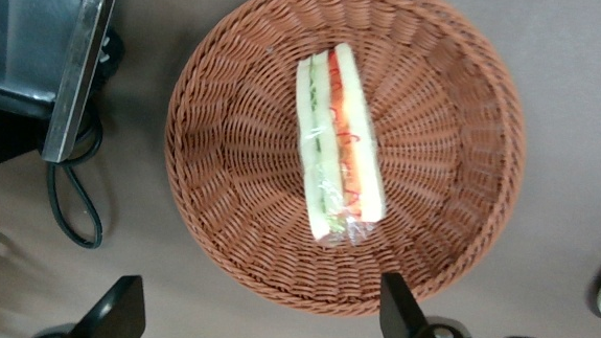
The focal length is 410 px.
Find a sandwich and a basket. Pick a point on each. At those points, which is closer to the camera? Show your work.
Sandwich: pixel (336, 142), depth ≈ 28.5 cm
Basket: pixel (228, 204), depth ≈ 38.6 cm
Depths: 28.5 < 38.6
Closer to the camera: sandwich
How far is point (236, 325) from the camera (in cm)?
45.5
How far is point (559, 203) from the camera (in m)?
0.385
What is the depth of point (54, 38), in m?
0.310
